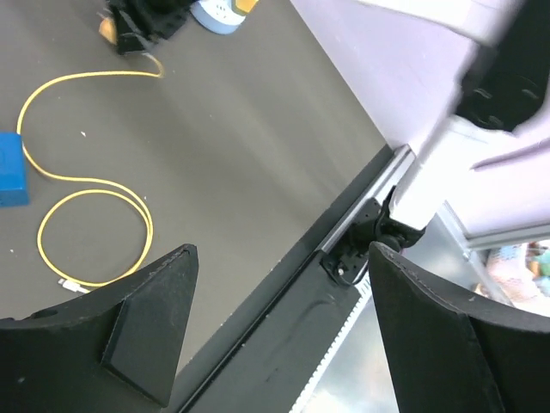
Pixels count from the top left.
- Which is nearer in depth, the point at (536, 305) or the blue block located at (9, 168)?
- the blue block located at (9, 168)
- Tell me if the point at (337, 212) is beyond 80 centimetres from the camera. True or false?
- false
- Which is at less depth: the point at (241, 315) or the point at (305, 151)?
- the point at (241, 315)
